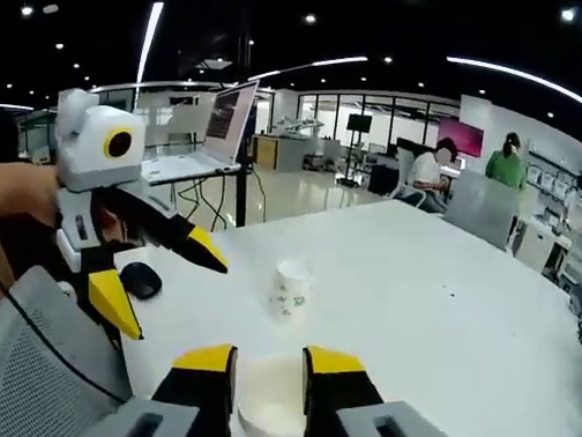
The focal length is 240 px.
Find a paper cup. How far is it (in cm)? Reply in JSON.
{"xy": [290, 297], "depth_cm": 32.7}
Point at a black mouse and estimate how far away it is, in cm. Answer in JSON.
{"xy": [141, 280], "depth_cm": 39.2}
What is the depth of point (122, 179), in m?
0.189
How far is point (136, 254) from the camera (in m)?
0.499
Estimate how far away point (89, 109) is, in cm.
13.9
